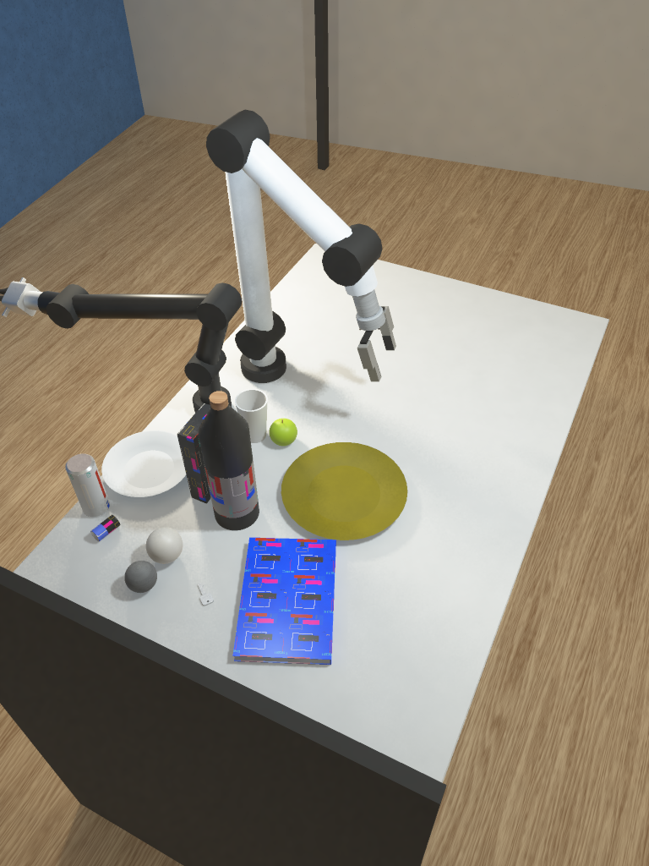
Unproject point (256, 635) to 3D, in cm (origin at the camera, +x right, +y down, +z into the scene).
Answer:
(-11.4, 34.0, 121.6)

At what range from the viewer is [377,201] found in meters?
4.037

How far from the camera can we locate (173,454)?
1519 millimetres

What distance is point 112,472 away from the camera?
4.849ft

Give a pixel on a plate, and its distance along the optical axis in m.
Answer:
(344, 490), 1.449 m

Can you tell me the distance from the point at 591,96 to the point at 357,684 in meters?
3.726

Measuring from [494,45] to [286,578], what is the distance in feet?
11.763

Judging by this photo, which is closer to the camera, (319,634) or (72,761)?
(319,634)

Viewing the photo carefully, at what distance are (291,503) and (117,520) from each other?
336 millimetres

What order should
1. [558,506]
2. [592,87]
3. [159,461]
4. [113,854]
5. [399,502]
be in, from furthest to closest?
1. [592,87]
2. [558,506]
3. [113,854]
4. [159,461]
5. [399,502]

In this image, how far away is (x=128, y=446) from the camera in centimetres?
152.6

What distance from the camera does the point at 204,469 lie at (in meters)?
1.377

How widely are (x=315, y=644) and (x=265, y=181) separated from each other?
0.817 meters

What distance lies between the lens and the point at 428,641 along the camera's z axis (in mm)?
1226

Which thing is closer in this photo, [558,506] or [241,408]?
[241,408]

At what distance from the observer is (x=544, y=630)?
2.217m

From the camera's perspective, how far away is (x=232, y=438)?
1221mm

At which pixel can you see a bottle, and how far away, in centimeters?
(229, 464), 125.3 centimeters

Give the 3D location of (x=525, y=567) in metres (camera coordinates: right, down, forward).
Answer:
(0.659, 0.440, 2.375)
